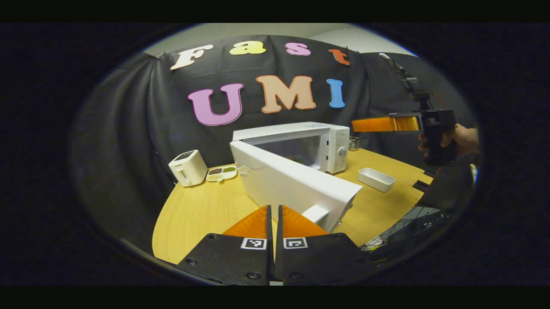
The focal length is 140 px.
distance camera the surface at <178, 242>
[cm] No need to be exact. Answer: About 23 cm
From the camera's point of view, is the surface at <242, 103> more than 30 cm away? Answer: Yes
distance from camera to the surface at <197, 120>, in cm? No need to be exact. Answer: About 64 cm
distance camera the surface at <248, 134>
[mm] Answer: About 439 mm
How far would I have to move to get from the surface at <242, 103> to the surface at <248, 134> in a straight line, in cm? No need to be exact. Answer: About 34 cm
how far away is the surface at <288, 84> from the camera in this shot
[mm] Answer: About 690 mm
